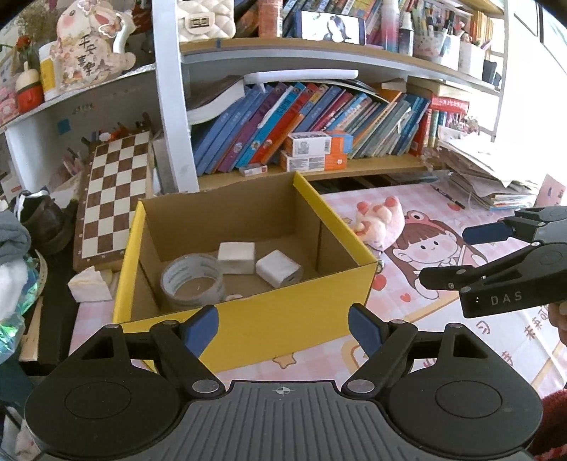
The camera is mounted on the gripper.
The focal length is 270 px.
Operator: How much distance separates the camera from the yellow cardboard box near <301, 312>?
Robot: approx. 0.239 m
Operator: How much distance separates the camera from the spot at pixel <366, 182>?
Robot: approx. 0.783 m
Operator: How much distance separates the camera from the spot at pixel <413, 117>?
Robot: approx. 0.623 m
